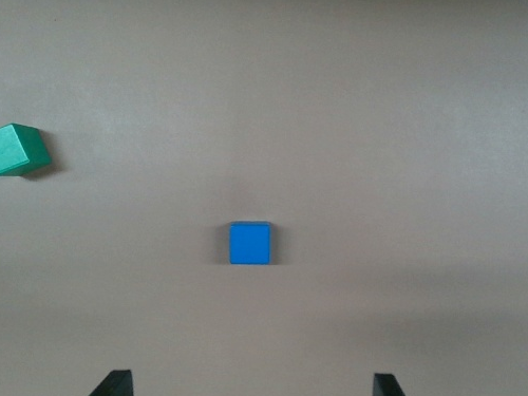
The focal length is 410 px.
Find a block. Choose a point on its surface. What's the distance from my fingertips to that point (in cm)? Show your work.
Where the fingertips would meet: pixel (257, 382), depth: about 16.4 cm
Block: pixel (13, 148), depth: about 48.4 cm
Ahead = object depth - fingertip depth = 48.4 - 16.4 = 32.0 cm
Right of the fingertips: about -31.4 cm
Down from the fingertips: about -16.2 cm
Total distance = sqrt(ahead^2 + right^2 + down^2) = sqrt(32.0^2 + (-31.4)^2 + (-16.2)^2) = 47.7 cm
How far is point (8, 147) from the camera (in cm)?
48.4
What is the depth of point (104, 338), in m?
0.570
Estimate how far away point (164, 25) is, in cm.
51.4
